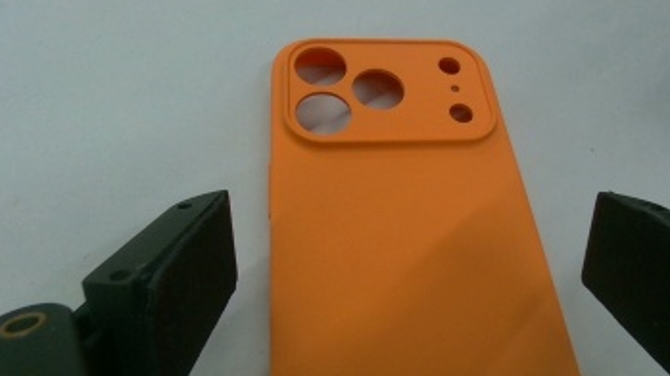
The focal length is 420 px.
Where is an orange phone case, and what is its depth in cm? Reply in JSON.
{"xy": [421, 350], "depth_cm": 10.0}
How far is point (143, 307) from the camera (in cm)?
6.3
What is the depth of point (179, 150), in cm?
13.2
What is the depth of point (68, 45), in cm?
14.7
